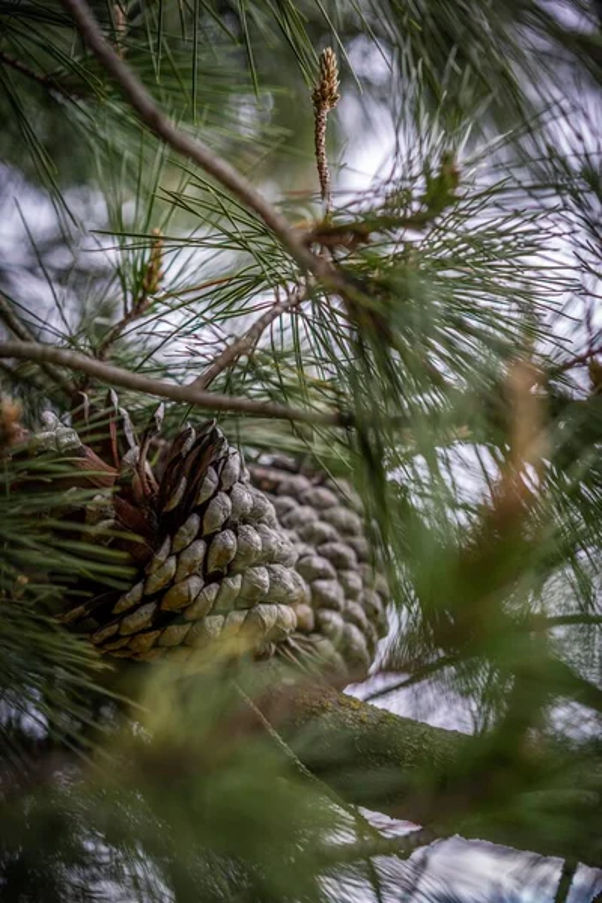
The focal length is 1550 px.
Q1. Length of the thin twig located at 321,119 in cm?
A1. That's around 8.0 cm.

